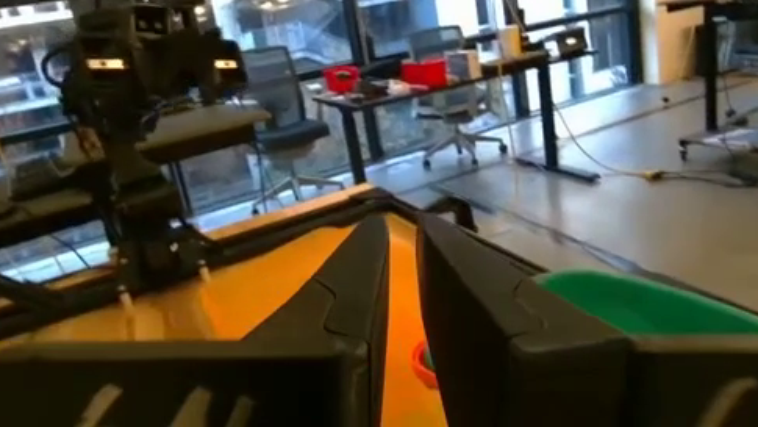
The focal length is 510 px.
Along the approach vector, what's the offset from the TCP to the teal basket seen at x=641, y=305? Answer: About 19.4 centimetres.
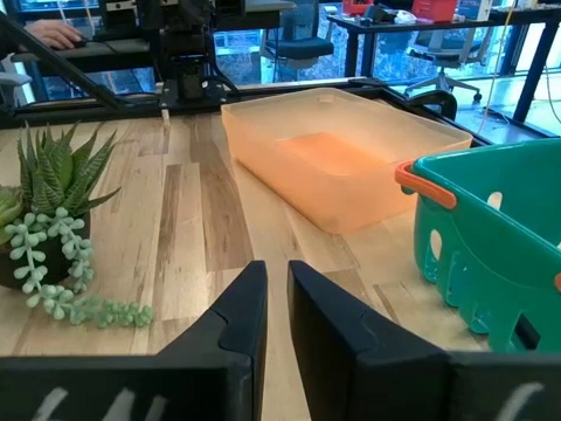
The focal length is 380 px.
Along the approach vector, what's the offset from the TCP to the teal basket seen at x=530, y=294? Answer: About 6.6 centimetres.
